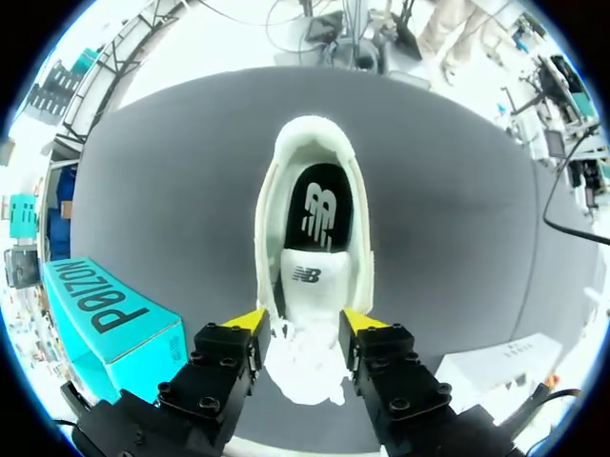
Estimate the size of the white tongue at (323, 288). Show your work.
Actual size ≈ 4.8 cm
Edges: (283, 288), (348, 288)
Size in the image = 348 - 283 = 65 px
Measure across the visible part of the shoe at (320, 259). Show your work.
Actual size ≈ 8.3 cm
Edges: (256, 262), (373, 258)
Size in the image = √((373 - 256)² + (262 - 258)²) = 117 px
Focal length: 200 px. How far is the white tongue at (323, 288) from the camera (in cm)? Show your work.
Depth = focal length · actual size / size in the image = 200 · 4.8 / 65 = 14.8 cm
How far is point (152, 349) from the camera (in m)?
0.167
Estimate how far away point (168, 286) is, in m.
0.245
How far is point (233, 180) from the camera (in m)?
0.233
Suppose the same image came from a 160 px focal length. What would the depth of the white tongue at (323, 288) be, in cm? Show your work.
Depth = focal length · actual size / size in the image = 160 · 4.8 / 65 = 11.8 cm
